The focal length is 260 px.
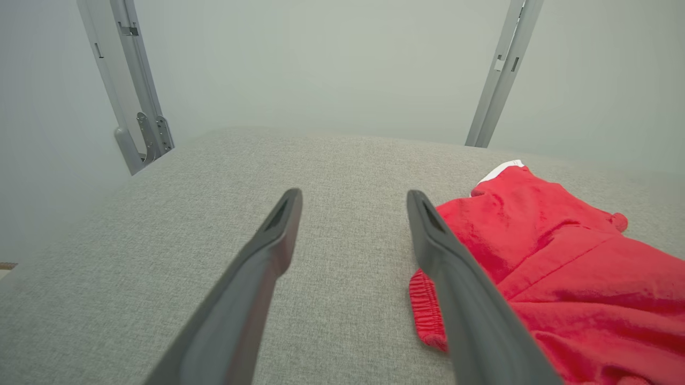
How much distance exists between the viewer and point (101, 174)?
669 mm

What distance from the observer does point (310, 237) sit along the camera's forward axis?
0.254 metres

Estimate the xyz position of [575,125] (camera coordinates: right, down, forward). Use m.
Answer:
(0.667, -0.166, 0.723)

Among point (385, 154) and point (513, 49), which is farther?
point (513, 49)

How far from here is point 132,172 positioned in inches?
29.73

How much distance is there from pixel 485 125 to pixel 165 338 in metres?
0.845

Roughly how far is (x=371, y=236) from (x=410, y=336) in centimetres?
9.5

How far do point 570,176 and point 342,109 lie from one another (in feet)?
1.826

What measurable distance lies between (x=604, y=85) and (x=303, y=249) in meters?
0.899

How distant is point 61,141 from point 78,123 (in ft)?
0.197

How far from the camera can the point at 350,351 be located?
179 mm

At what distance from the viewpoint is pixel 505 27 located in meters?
0.620

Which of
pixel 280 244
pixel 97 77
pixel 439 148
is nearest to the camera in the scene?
pixel 280 244

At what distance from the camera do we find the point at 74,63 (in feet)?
1.855

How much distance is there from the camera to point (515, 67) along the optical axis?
66.9cm

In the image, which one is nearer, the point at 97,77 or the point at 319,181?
the point at 319,181

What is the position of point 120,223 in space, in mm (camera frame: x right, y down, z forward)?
(-230, 41, 263)

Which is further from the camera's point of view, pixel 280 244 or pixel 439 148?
pixel 439 148

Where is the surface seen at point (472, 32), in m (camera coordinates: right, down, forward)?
(0.321, -0.373, 0.631)

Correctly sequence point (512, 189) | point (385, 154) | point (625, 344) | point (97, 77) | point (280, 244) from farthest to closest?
point (97, 77), point (385, 154), point (512, 189), point (625, 344), point (280, 244)

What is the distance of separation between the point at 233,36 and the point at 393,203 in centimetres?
67.2

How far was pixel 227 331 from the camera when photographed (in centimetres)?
5.8

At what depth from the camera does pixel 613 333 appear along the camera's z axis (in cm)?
16.3
